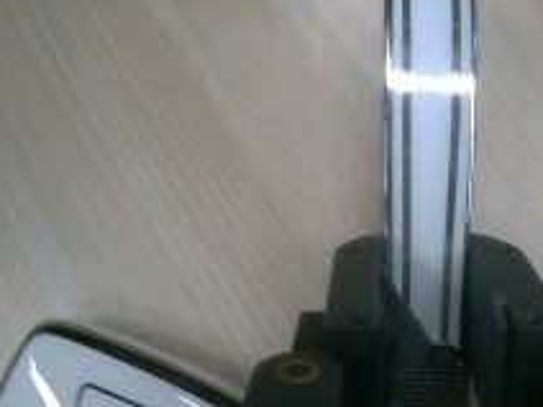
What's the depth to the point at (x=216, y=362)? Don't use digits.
Twelve centimetres.
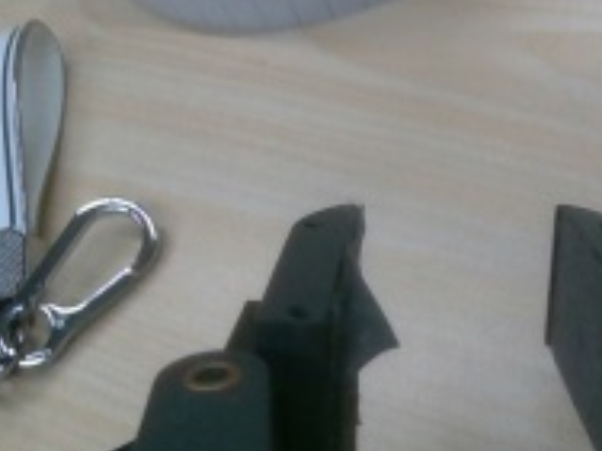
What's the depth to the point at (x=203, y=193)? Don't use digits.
Eighteen centimetres.
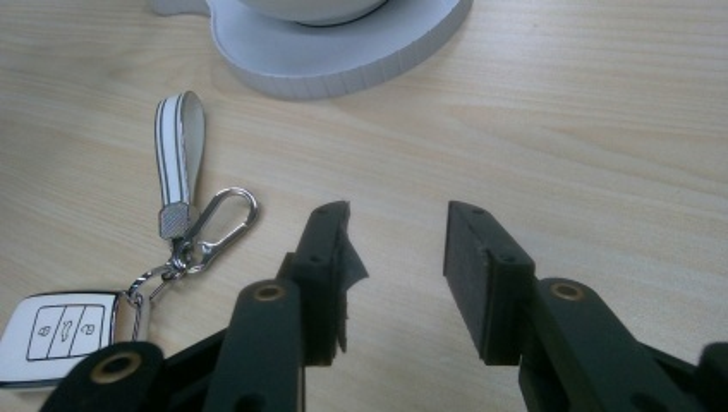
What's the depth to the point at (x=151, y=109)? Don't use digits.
Twenty-three centimetres.
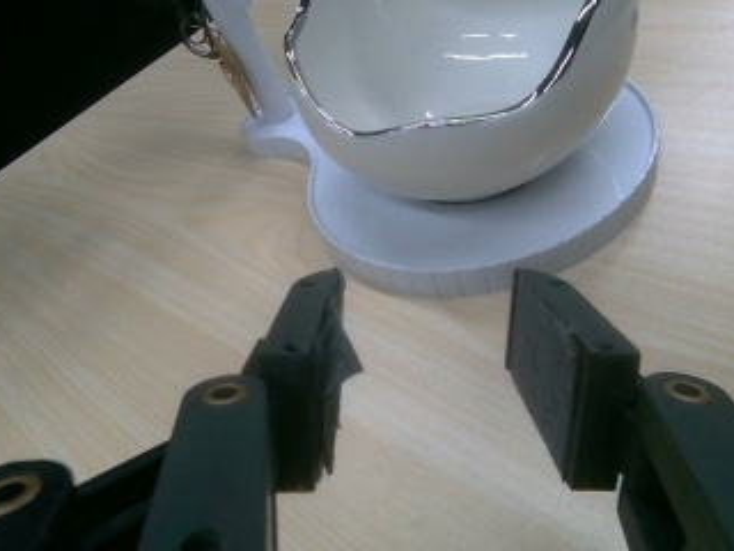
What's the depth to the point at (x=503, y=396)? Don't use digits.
Seventeen centimetres.
